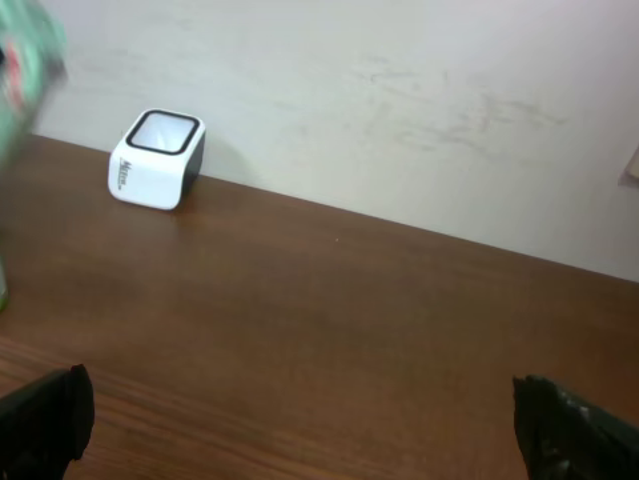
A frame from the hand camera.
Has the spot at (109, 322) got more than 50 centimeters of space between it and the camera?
No

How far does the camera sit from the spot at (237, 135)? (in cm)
61.2 centimeters

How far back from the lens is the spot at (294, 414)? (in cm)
30.4 centimeters

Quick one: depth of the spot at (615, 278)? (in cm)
63.4 centimeters

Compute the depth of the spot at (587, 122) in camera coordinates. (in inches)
21.7 inches

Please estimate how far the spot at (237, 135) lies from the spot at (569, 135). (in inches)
17.2 inches

